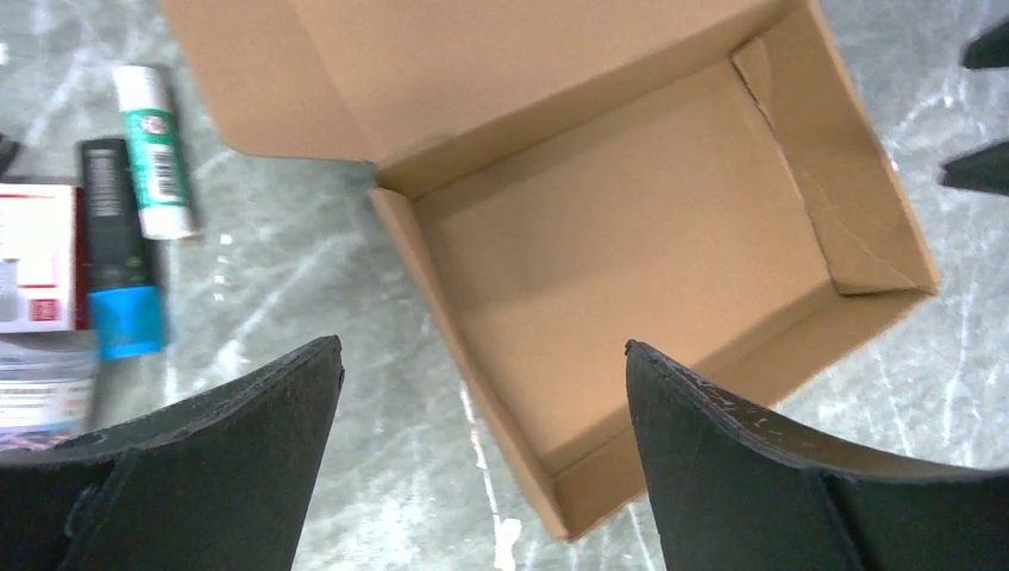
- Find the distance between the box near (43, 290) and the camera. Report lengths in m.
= 0.232
